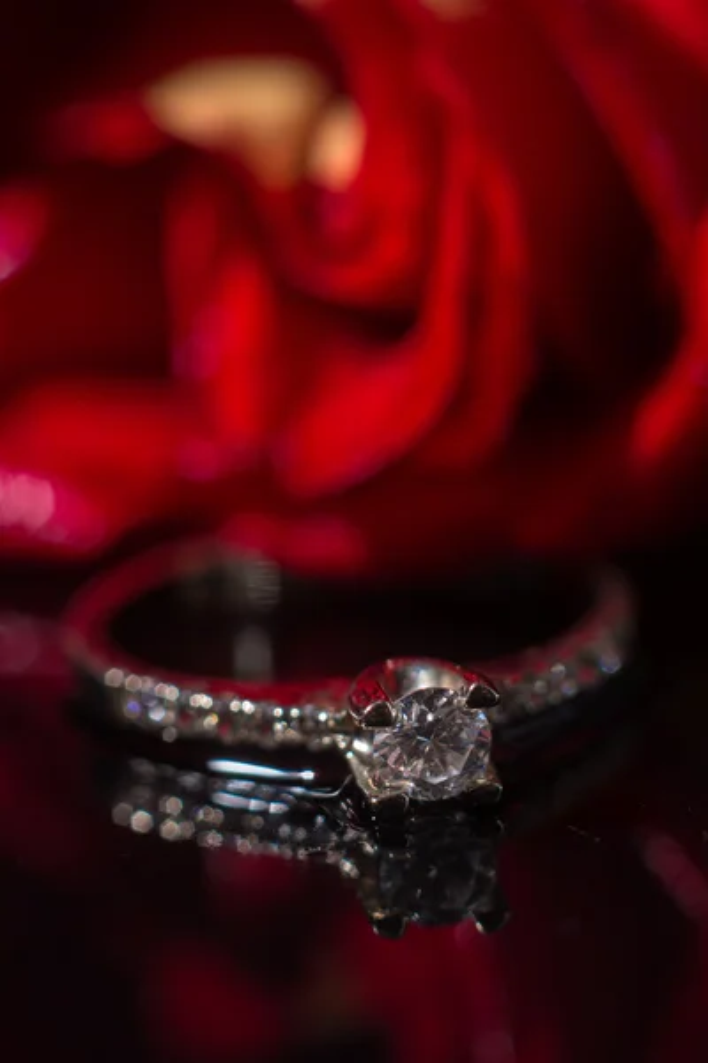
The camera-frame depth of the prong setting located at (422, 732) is 6.8 cm.
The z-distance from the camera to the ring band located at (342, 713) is 7.0 cm.
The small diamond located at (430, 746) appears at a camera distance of 6.8 cm.
